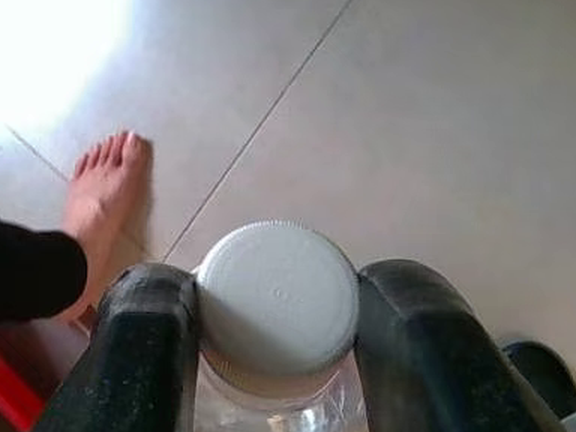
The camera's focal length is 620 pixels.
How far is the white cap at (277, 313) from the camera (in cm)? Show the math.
Real size ≈ 2.7 cm
Opposite edges: (277, 222), (277, 398)
Size in pixels = 398 − 222 = 176 px
Depth = focal length × real size / size in pixels = 620 × 2.7 / 176 = 9.5 cm
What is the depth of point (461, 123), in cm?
59.6
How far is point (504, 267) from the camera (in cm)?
58.9
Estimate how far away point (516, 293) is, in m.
0.59
